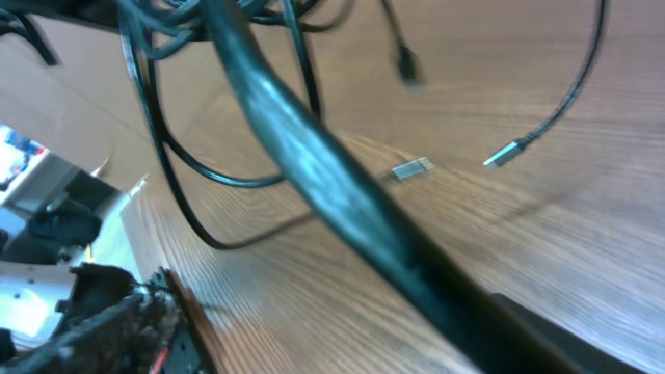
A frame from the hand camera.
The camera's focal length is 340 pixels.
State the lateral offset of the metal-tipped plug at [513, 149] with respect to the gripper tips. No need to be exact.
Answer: right 8 inches
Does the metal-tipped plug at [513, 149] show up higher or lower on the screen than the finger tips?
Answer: higher
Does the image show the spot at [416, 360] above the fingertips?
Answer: no
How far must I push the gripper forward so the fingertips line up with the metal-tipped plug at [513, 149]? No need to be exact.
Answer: roughly 11 inches
